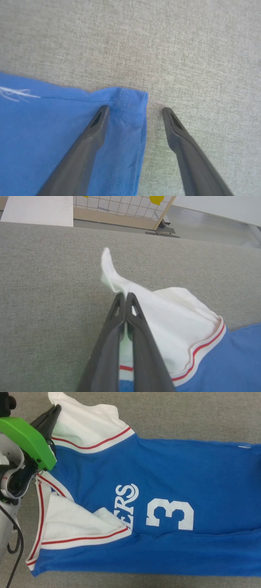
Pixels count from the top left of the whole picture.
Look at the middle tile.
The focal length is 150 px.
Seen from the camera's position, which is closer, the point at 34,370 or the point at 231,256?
the point at 34,370

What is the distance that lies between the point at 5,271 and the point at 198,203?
1.18m

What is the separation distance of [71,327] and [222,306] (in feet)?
0.71

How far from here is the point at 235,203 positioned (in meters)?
1.01

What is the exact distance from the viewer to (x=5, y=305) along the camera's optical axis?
12.7 cm

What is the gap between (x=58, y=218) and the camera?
1.562 ft

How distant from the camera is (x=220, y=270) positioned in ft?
0.91

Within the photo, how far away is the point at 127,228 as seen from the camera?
793 millimetres

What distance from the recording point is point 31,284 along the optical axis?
0.14 metres

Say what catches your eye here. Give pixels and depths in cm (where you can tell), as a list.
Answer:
- pale floor [213,224]
- gridded screen [121,199]: 65.9 cm
- white panel [38,205]: 46.9 cm

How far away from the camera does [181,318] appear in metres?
0.16

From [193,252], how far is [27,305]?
0.28m

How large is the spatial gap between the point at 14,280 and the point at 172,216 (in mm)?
1074

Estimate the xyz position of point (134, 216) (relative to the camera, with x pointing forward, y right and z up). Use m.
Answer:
(0.756, 0.021, 0.415)

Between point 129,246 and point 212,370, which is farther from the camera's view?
point 129,246

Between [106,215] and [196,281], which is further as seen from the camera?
[106,215]

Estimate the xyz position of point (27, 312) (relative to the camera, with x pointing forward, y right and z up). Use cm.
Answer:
(13.1, -9.9, -1.8)

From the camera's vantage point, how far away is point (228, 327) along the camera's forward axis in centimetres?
21.3
